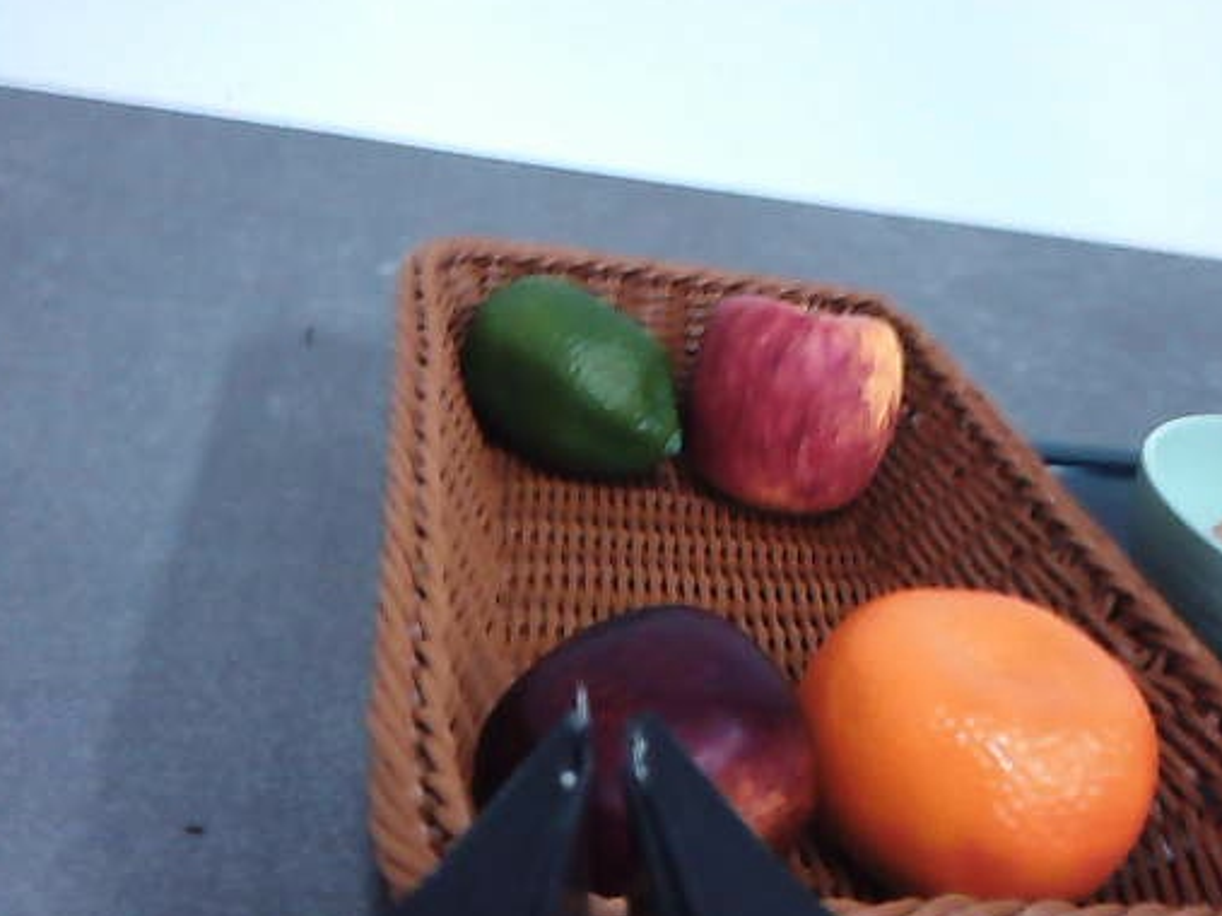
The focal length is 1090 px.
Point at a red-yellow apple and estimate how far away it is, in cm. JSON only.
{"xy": [794, 389], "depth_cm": 34.1}
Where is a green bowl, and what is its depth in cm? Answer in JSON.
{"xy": [1211, 468], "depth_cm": 40.2}
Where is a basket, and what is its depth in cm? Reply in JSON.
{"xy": [456, 642], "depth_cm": 22.9}
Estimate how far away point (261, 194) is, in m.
0.577
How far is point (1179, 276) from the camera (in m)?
0.781
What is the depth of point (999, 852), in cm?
21.6
